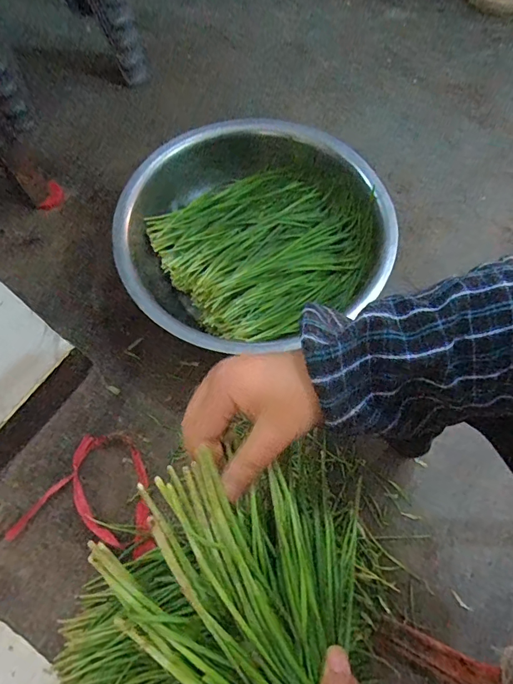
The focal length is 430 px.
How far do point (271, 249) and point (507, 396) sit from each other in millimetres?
601

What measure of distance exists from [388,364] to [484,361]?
6.2cm

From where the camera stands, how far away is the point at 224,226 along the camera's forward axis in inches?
34.30

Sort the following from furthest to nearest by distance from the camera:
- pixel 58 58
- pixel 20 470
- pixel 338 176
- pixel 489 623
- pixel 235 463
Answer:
pixel 58 58
pixel 338 176
pixel 20 470
pixel 489 623
pixel 235 463

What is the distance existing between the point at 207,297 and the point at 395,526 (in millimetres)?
510

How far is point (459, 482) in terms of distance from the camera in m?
0.748

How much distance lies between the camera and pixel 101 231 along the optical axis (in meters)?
0.927

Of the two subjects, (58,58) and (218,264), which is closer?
(218,264)

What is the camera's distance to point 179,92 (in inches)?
44.61

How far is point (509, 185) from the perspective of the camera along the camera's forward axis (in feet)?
3.270

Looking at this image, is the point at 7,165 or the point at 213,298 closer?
the point at 213,298

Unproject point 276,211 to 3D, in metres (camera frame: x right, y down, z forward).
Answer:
(0.042, -0.267, 0.889)

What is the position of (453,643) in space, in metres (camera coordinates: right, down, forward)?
(0.296, 0.454, 0.652)

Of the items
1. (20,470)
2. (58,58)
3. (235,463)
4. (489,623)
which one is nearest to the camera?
(235,463)

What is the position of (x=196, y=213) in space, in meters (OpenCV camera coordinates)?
(-0.124, -0.267, 0.901)

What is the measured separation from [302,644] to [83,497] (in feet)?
1.863

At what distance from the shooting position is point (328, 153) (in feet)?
2.788

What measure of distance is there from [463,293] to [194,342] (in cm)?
47.9

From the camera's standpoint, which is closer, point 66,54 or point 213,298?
point 213,298

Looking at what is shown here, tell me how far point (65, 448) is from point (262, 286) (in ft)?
1.508

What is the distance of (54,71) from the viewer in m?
1.095

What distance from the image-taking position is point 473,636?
0.655 metres

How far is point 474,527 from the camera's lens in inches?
28.75
